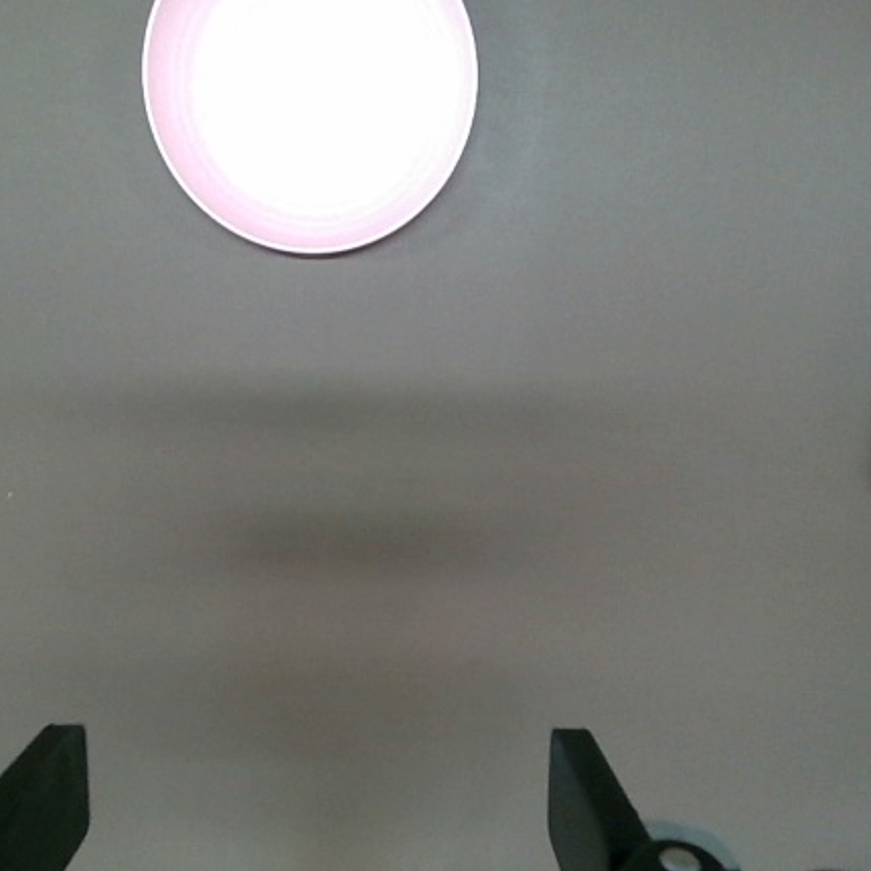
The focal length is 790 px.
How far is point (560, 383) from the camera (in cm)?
52.9
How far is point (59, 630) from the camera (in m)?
0.577
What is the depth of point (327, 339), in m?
0.523
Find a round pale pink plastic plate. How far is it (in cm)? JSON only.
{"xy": [312, 73], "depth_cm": 47.7}
